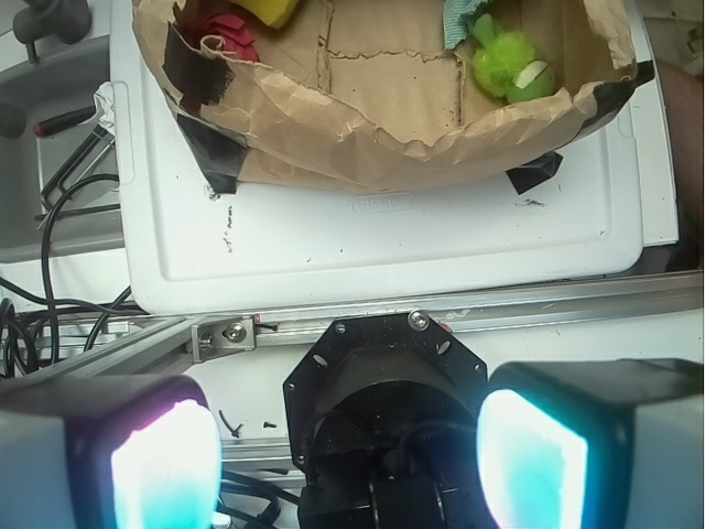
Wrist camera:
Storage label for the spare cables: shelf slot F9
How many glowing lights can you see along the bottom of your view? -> I can see two glowing lights.
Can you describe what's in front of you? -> A brown paper and cardboard container patched with black tape sits on a white plastic lid, with a few colourful items inside. Below it are metal rails, a black mechanical part and two brightly glowing devices. On the left there is a grey tray with tools, along with some black cables.
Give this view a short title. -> Workspace Seen from Above
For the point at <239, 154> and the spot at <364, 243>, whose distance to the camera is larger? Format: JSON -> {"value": "spot at <364, 243>"}
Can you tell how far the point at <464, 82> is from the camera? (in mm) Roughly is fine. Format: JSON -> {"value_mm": 275}
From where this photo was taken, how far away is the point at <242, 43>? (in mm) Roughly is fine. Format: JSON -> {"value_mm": 242}
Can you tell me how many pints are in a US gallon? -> There are eight US pints in a US gallon.
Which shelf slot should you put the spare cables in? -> Slot F9
